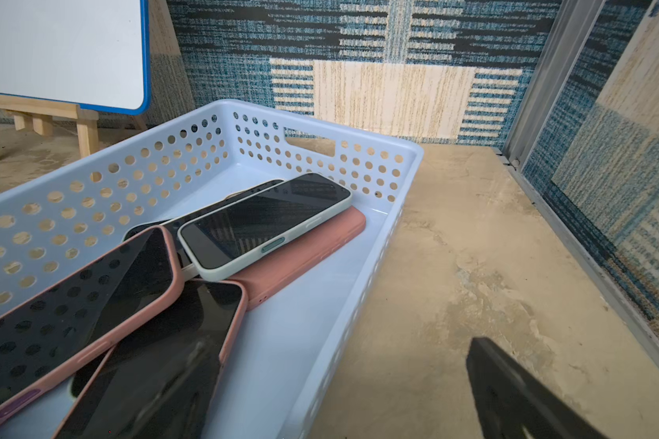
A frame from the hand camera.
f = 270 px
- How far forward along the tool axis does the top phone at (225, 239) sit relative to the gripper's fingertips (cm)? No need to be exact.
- 12 cm
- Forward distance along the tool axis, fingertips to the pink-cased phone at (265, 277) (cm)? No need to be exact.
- 11 cm
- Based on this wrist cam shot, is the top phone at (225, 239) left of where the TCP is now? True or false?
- true
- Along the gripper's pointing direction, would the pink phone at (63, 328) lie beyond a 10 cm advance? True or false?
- false
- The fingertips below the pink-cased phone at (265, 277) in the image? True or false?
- true
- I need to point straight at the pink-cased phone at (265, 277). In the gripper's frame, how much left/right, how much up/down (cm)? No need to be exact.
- 7 cm left / 6 cm down
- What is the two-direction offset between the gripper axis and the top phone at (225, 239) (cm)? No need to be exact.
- 10 cm left / 4 cm down
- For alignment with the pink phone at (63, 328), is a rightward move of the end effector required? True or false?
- false
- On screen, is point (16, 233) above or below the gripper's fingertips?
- above
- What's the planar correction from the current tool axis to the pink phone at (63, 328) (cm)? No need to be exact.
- 17 cm left / 5 cm down
